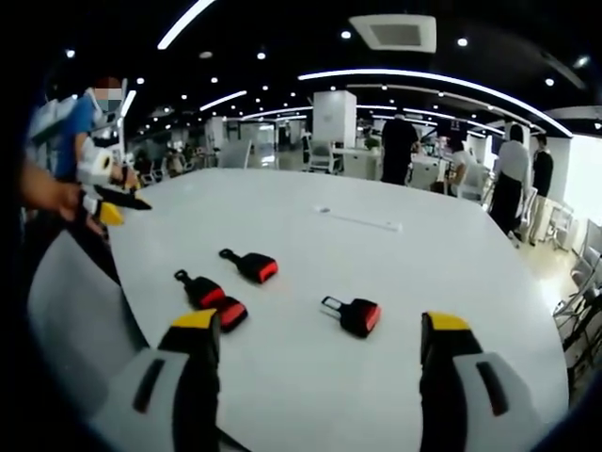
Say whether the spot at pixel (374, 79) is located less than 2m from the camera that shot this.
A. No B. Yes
A
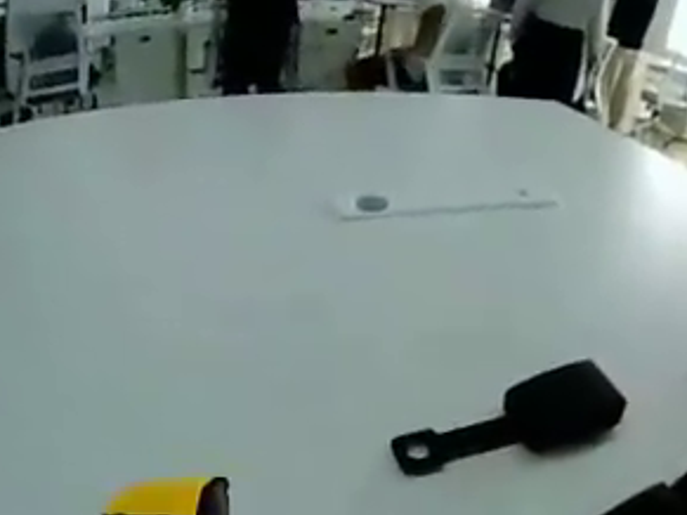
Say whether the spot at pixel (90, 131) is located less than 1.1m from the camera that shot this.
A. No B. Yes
B
